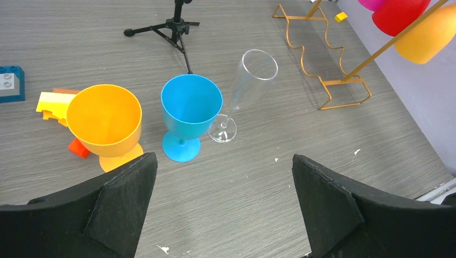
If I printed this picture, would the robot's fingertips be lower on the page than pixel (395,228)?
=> no
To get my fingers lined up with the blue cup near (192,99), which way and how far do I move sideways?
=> left by 5.4 cm
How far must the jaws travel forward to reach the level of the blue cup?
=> 20.0 cm
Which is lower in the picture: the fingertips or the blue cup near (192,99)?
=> the fingertips
